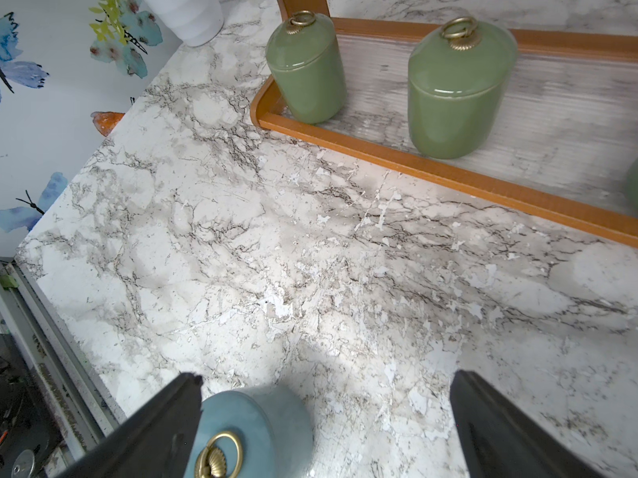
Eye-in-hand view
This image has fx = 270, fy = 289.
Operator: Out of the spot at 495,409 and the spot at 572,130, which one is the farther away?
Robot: the spot at 572,130
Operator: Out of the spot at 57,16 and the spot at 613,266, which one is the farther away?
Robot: the spot at 57,16
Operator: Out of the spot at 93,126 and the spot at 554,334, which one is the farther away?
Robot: the spot at 93,126
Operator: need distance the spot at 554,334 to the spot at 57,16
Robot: 775 mm
